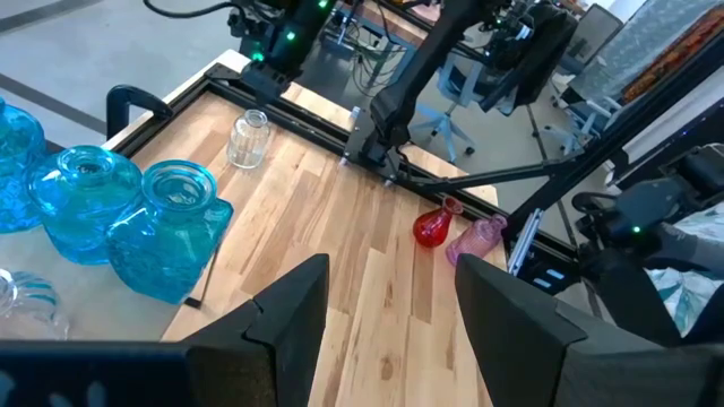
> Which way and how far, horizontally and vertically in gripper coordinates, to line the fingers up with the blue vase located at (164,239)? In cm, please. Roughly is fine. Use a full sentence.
Aligning the claw with the blue vase located at (164,239) in the gripper's frame takes 15 cm left and 5 cm down.
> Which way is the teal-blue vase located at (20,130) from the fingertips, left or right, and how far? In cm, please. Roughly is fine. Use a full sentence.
In the left-right direction, the teal-blue vase located at (20,130) is displaced from the claw by 26 cm left.
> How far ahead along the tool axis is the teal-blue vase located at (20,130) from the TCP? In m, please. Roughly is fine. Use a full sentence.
Ignoring sideways offset, the teal-blue vase located at (20,130) is ahead of the fingertips along the gripper's pointing direction by 0.16 m.
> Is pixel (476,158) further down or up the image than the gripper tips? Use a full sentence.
Pixel (476,158) is further up in the image.
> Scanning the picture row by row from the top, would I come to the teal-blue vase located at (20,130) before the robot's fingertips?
Yes.
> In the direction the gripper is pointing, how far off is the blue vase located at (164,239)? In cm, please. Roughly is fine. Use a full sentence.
Measured along the approach axis, the fingertips are short of the blue vase located at (164,239) by 13 cm.
